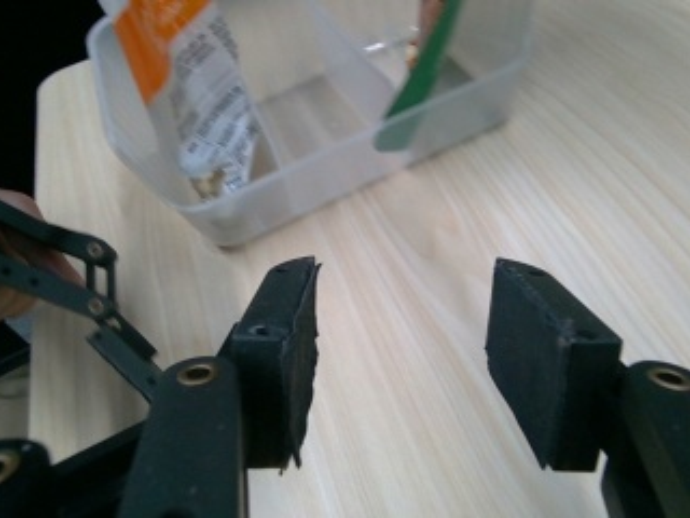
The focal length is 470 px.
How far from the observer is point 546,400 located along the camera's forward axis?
7.6 cm

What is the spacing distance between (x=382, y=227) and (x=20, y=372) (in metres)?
0.336

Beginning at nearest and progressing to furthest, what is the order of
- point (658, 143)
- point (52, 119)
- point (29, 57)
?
point (658, 143) → point (52, 119) → point (29, 57)

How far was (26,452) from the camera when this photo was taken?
0.058 meters

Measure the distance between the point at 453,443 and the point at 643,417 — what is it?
164mm

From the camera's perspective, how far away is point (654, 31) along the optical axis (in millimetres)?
327

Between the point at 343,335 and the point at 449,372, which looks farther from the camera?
the point at 343,335

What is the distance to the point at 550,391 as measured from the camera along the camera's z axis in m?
0.074

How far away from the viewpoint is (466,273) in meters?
0.255

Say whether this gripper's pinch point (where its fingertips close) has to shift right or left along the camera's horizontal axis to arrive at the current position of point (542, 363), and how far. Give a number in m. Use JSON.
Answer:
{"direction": "right", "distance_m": 0.021}

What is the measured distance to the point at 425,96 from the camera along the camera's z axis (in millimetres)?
252

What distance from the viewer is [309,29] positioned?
1.124ft

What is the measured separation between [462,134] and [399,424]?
7.10 inches

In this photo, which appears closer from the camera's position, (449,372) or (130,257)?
(449,372)

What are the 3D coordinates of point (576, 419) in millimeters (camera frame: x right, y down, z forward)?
(37, 25, 73)

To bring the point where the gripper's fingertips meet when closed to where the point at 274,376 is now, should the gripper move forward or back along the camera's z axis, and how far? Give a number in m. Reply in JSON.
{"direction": "back", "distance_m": 0.040}

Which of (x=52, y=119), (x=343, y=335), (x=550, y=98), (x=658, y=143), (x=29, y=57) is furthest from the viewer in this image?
(x=29, y=57)

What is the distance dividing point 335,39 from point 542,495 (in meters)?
0.295

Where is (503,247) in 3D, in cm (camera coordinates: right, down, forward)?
(8.8, -0.7, 25.9)

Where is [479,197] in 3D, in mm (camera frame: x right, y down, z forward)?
(81, -37, 280)

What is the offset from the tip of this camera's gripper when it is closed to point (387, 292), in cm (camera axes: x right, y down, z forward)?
(1.1, 1.2, 14.6)

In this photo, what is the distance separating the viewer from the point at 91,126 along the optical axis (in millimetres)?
392

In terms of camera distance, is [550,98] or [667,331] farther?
[550,98]

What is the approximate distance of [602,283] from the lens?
0.236 m

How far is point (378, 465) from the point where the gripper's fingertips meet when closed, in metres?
0.133

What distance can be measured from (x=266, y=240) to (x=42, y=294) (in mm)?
135

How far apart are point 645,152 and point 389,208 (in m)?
0.157
